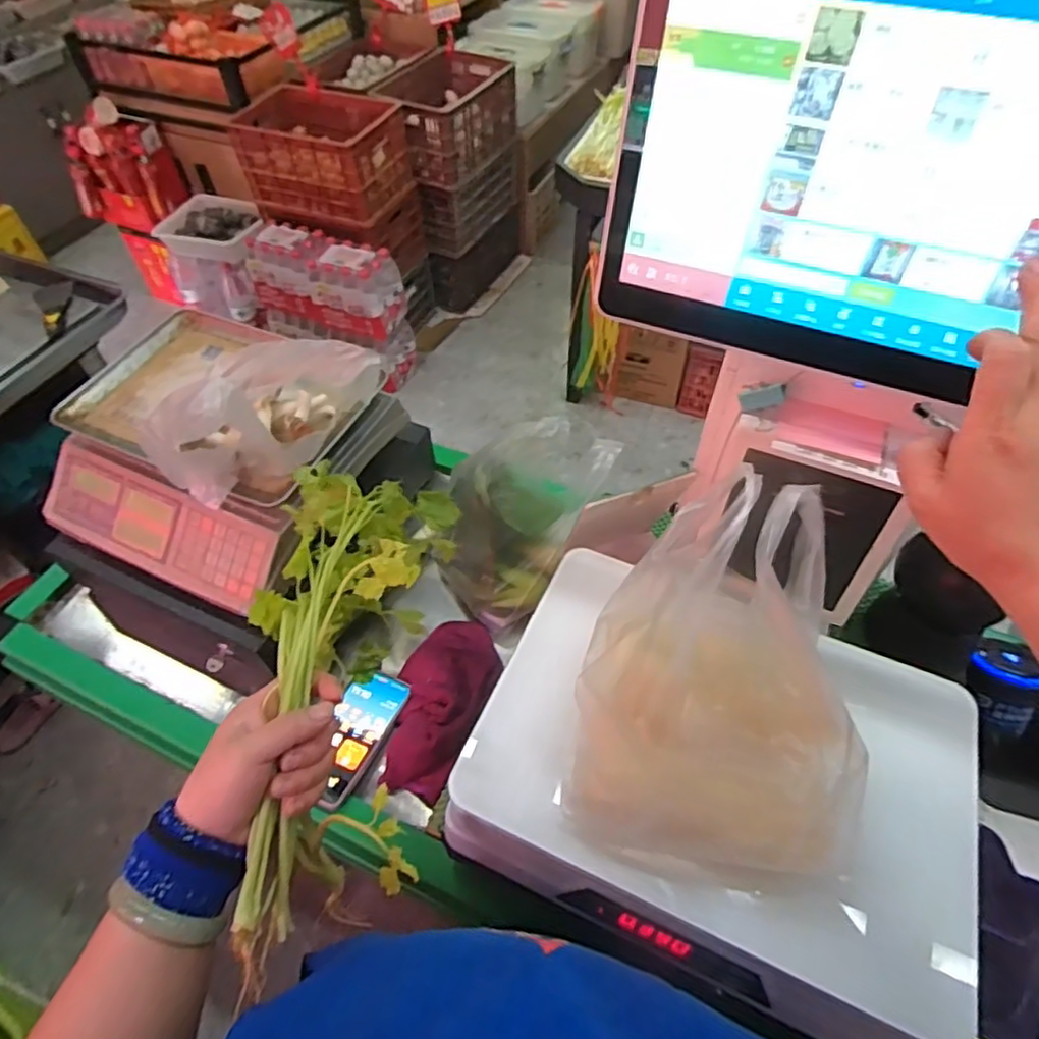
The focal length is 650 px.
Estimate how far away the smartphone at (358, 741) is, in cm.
73.6
